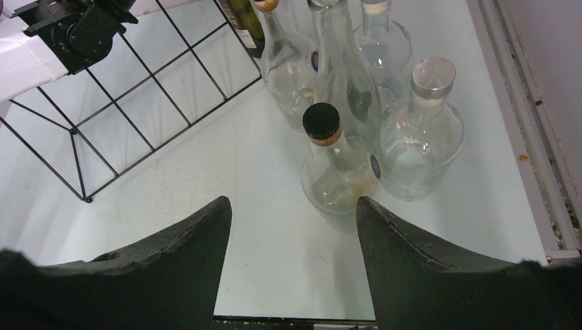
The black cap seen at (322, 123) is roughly 3 cm across.
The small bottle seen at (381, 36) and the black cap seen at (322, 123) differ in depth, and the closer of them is the black cap.
